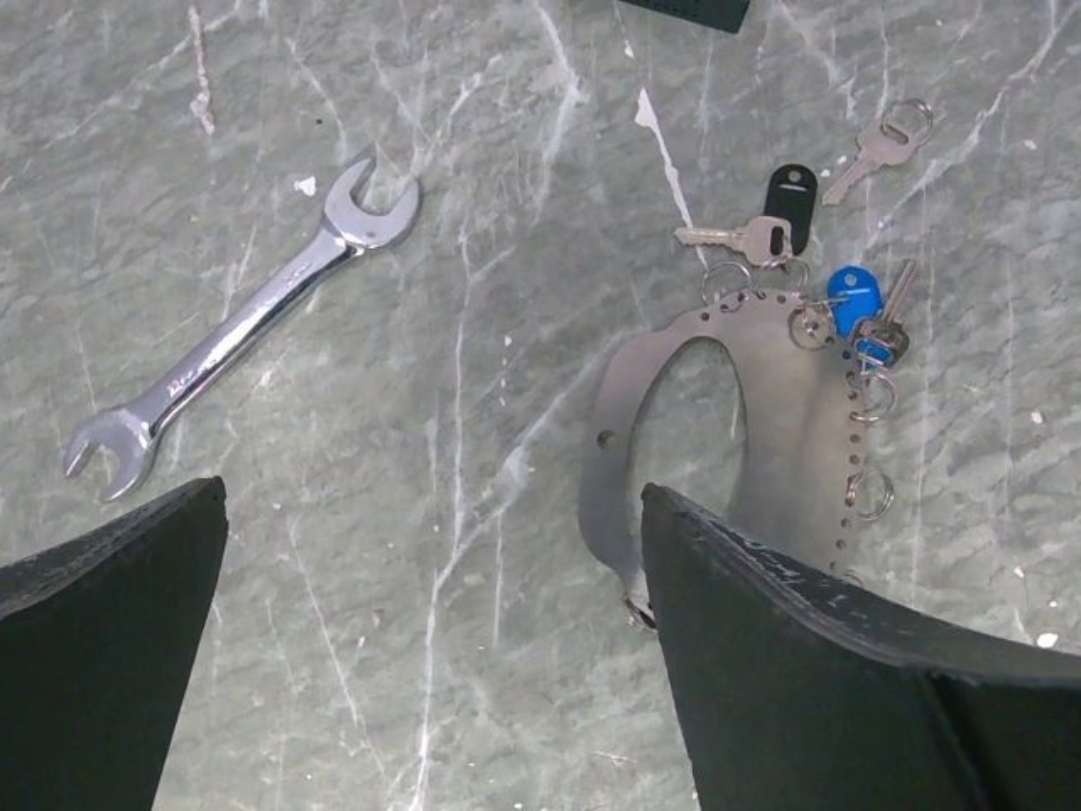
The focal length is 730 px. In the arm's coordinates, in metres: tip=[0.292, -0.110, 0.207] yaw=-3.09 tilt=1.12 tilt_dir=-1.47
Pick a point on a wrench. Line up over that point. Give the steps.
Wrench: at (127, 426)
Where the gripper would land: (489, 542)
Gap right in the image ~ -0.182 m
Gap up in the image ~ 0.056 m
Image right, in the arm's axes = (cos(yaw), sin(yaw)) = (cos(-3.09), sin(-3.09)) = (-0.999, -0.052)
Image up, in the arm's axes = (-sin(yaw), cos(yaw)) = (0.052, -0.999)
Move = gap right * image right + gap up * image up = -0.182 * (-0.999, -0.052) + 0.056 * (0.052, -0.999) = (0.185, -0.046) m
Goal = tip + move = (0.292, -0.110) + (0.185, -0.046) = (0.477, -0.156) m
Distance to move = sqrt(0.185**2 + (-0.046)**2) = 0.191 m
Lined up to begin with (within 0.02 m)? 0.191 >= 0.02, so no
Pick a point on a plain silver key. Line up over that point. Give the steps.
Plain silver key: at (887, 142)
Where the gripper would land: (489, 542)
Gap right in the image ~ 0.193 m
Gap up in the image ~ 0.189 m
Image right, in the arm's axes = (cos(yaw), sin(yaw)) = (cos(-3.09), sin(-3.09)) = (-0.999, -0.052)
Image up, in the arm's axes = (-sin(yaw), cos(yaw)) = (0.052, -0.999)
Move = gap right * image right + gap up * image up = 0.193 * (-0.999, -0.052) + 0.189 * (0.052, -0.999) = (-0.183, -0.199) m
Goal = tip + move = (0.292, -0.110) + (-0.183, -0.199) = (0.109, -0.309) m
Distance to move = sqrt((-0.183)**2 + (-0.199)**2) = 0.270 m
Lined up to begin with (within 0.02 m)? 0.270 >= 0.02, so no
